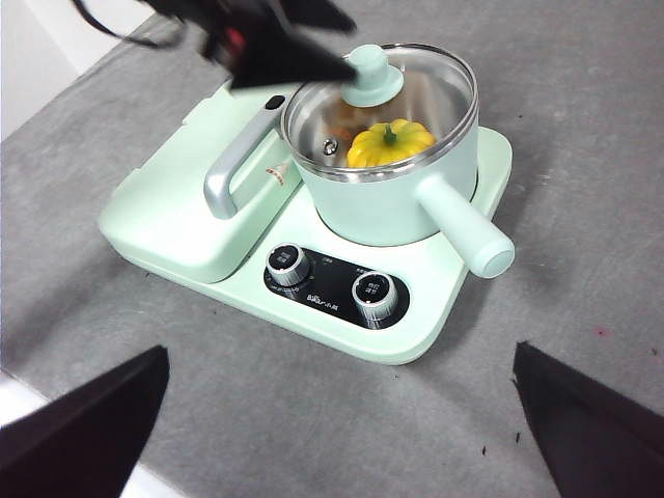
- Along the approach axis only, how far from the fingertips to the chrome handle at (222, 206)?
(A) 291 millimeters (B) 531 millimeters (C) 159 millimeters (D) 87 millimeters
- (A)
- my fingertips and the glossy yellow pumpkin at (388, 142): how far apart?
(A) 142 millimeters (B) 206 millimeters (C) 298 millimeters
- (C)
- find the forward offset of the lid at (437, 98) from the fingertips along the tool axis
(A) 304 millimeters (B) 881 millimeters (C) 1500 millimeters (D) 518 millimeters
- (A)
- In the wrist-mounted camera's picture, how far above or below the tool's aim does the lid at (437, 98) appear?
(A) up 47 millimeters (B) down 47 millimeters
- (A)
- does the tool need to go right to center on the chrome handle at (222, 206)
(A) No (B) Yes
- (A)
